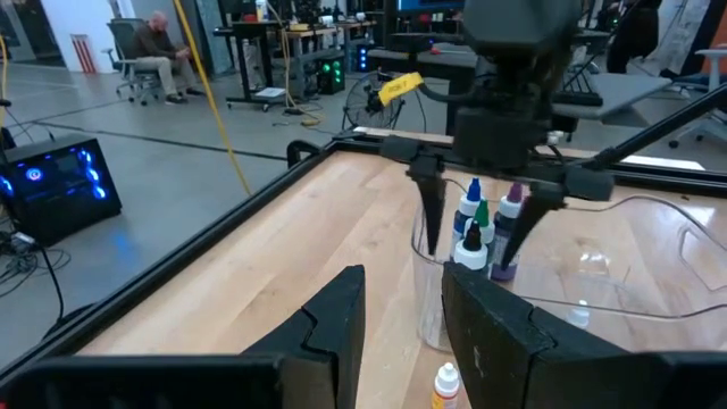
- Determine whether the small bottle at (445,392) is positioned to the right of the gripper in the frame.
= Yes.
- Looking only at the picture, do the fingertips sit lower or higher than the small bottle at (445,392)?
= Higher.
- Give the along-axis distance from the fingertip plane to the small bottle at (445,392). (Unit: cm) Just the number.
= 11.3
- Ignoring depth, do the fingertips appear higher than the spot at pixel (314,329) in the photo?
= Yes.
